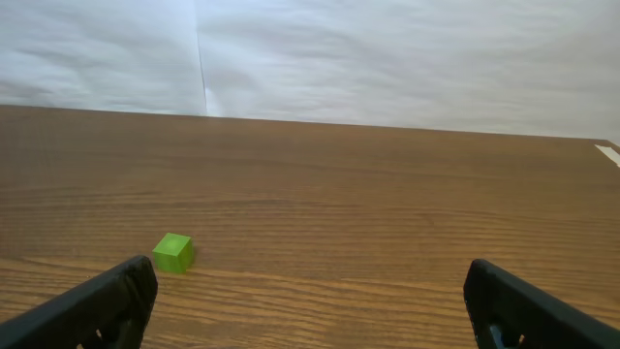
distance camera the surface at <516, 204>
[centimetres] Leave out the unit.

43.2

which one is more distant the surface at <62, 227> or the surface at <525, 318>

surface at <62, 227>

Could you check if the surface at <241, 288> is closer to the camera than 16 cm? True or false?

false

